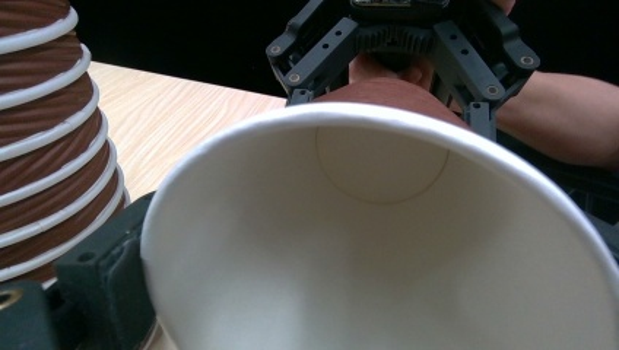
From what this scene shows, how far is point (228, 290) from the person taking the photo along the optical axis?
0.276ft

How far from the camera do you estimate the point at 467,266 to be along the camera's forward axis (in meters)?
0.08

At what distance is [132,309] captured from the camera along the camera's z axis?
0.205 feet

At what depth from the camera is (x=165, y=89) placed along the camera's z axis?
492 millimetres

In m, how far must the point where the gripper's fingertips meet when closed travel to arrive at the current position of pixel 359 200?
0.02

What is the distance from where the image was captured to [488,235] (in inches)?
3.08

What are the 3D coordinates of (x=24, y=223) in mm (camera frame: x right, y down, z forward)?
(-97, 17, 107)

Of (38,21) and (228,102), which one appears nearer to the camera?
(38,21)

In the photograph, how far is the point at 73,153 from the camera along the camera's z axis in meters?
0.12

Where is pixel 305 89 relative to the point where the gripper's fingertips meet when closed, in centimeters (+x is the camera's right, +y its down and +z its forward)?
(-1.1, -4.9, 3.8)

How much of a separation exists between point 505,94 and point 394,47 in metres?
0.06

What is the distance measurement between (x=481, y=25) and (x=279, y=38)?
10.1cm

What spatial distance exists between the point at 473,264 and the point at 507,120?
1.006 feet

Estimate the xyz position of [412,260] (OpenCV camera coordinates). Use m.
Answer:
(0.032, 0.027, 0.100)

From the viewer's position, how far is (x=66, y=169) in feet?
0.37

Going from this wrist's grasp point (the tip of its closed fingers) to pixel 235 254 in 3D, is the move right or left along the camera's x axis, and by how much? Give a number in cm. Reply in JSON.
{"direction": "left", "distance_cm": 3.0}

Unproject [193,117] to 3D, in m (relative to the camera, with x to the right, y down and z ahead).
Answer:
(-0.161, -0.080, 0.438)

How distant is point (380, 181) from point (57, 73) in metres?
0.12

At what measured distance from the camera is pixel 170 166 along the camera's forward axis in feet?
1.14

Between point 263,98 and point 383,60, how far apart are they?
349 mm

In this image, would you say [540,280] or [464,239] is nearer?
[540,280]

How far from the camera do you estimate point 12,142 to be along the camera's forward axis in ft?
0.31

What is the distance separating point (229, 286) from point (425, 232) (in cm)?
6.2

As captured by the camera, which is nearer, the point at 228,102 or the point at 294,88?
the point at 294,88

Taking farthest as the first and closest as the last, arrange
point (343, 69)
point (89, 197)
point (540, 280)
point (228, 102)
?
point (228, 102), point (343, 69), point (89, 197), point (540, 280)

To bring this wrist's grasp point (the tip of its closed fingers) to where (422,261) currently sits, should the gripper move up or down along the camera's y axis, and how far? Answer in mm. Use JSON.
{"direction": "down", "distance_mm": 19}

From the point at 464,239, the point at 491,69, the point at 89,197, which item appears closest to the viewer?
the point at 464,239
